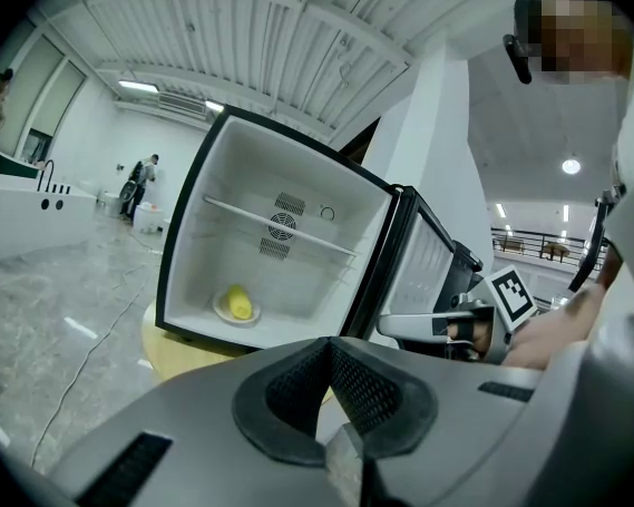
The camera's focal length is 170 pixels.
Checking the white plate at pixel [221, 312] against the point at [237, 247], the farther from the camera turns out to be the point at [237, 247].
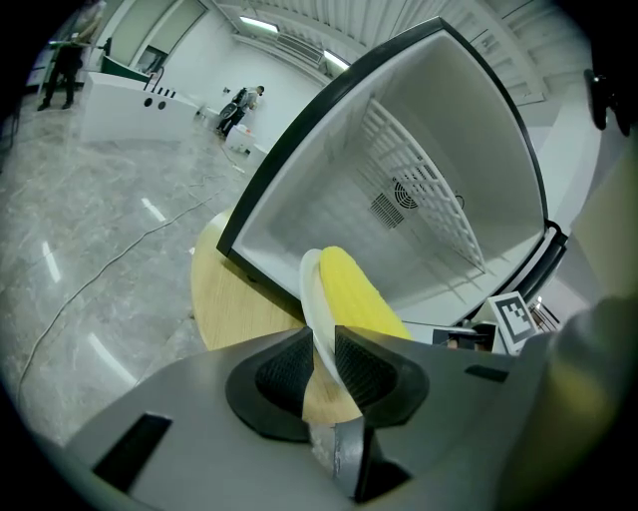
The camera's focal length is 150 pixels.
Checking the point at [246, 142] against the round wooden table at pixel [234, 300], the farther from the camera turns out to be the point at [246, 142].
